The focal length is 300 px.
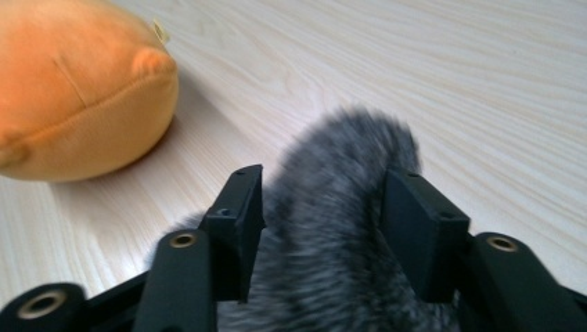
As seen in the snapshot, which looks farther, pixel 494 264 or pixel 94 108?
pixel 94 108

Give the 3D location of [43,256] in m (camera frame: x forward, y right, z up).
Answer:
(0.178, -0.149, -0.054)

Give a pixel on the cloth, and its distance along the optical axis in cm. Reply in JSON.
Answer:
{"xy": [332, 228], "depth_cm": 9.5}

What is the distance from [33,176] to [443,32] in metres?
0.319

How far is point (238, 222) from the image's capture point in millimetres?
70

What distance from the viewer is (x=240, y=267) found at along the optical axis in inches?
2.83

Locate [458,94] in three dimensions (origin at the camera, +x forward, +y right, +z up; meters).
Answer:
(0.218, 0.121, 0.052)

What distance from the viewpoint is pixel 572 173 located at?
0.562 ft

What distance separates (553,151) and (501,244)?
163 mm

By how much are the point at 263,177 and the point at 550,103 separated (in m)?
0.201

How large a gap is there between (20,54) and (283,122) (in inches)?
5.89

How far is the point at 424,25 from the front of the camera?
0.275 m

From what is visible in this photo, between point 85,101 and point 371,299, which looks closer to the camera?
point 371,299

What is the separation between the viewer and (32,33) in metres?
0.154

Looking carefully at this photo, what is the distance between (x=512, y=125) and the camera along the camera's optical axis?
0.643 feet

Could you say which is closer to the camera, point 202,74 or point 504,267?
point 504,267

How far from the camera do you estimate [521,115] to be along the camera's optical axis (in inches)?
7.88

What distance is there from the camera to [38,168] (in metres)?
0.160
